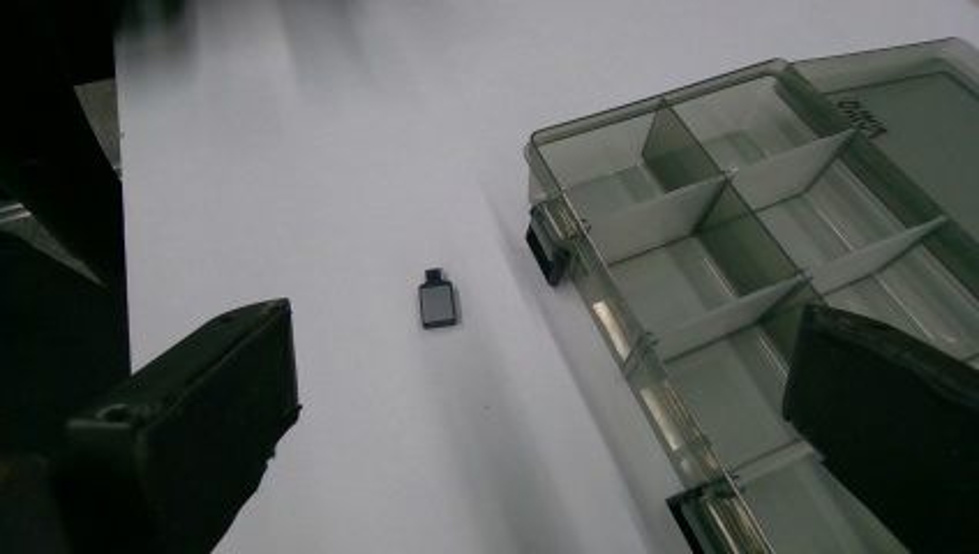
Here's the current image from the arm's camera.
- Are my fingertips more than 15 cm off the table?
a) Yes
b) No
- b
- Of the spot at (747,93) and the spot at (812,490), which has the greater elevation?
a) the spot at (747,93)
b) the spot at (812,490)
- a
